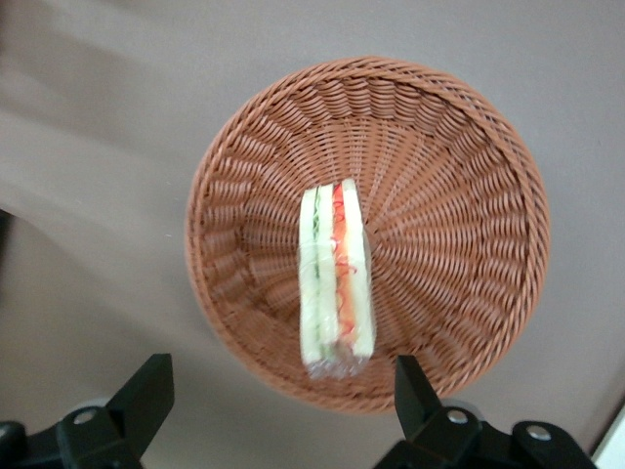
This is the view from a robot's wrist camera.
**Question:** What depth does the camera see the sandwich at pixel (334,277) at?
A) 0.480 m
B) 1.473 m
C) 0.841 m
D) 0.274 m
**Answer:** D)

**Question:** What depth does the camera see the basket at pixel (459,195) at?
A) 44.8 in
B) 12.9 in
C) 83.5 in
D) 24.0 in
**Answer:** B)

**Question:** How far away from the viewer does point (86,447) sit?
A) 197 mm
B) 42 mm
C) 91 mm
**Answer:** C)

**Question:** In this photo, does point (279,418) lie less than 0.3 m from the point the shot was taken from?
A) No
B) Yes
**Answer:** A)

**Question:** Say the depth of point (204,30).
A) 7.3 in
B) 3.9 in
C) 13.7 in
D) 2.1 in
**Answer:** C)

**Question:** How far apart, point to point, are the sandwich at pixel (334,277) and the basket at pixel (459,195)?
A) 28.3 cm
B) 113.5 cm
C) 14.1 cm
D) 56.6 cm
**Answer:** C)

